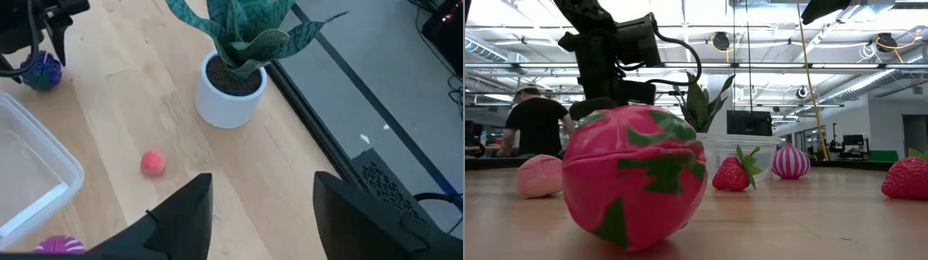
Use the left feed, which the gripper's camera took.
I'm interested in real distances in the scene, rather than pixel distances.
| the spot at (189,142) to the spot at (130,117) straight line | 3.6 inches |
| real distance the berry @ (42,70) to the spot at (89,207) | 7.4 inches |
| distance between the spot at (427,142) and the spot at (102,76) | 69.6 inches |
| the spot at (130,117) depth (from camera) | 18.2 inches |
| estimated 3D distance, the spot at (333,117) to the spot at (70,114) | 57.7 inches |
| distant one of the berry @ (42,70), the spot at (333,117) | The spot at (333,117) |
